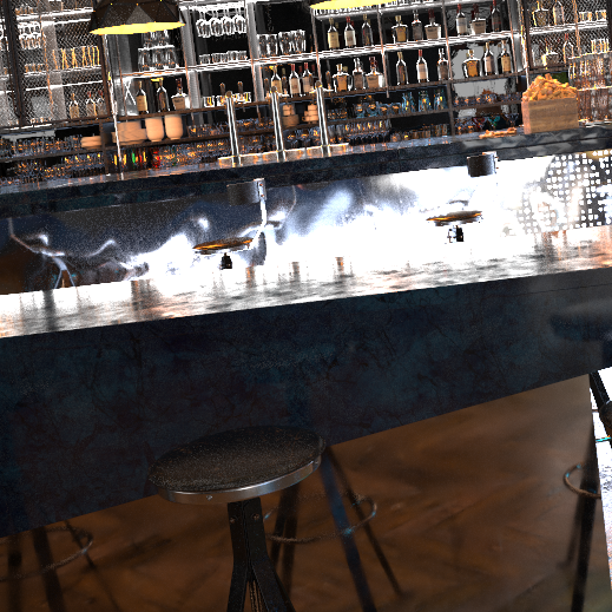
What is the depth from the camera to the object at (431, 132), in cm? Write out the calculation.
Edges: (409, 132), (449, 131)
Actual size across the view ≈ 34.9 cm
Size in pixels = sqrt((449 - 409)^2 + (132 - 131)^2) = 40 px
Focal length ≈ 1050 px
Depth = focal length * actual size / size in pixels = 1050 * 34.9 / 40 = 916.1 cm
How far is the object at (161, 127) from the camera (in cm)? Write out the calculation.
Edges: (145, 127), (183, 127)
Actual size across the view ≈ 32.6 cm
Size in pixels = 183 - 145 = 38 px
Depth = focal length * actual size / size in pixels = 1050 * 32.6 / 38 = 900.8 cm
